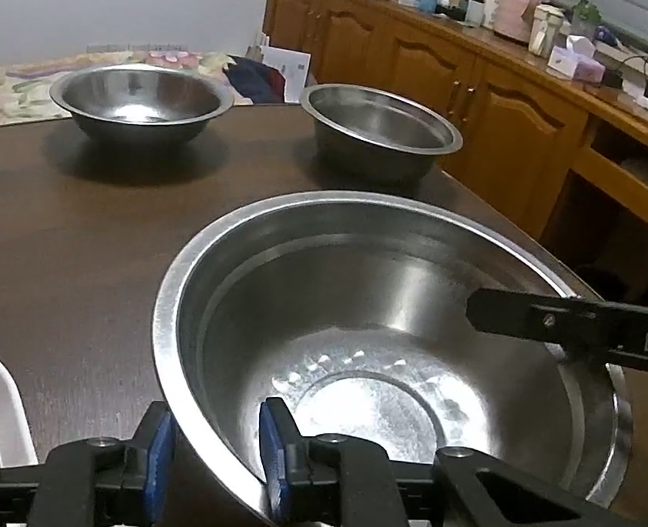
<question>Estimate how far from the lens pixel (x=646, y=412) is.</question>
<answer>28.1 centimetres, roughly.</answer>
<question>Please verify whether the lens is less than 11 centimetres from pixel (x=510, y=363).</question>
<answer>Nope</answer>
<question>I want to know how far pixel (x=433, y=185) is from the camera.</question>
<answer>It's 45.0 centimetres away.</answer>
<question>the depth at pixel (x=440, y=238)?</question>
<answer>Pixel (x=440, y=238) sits about 23.9 centimetres away.</answer>
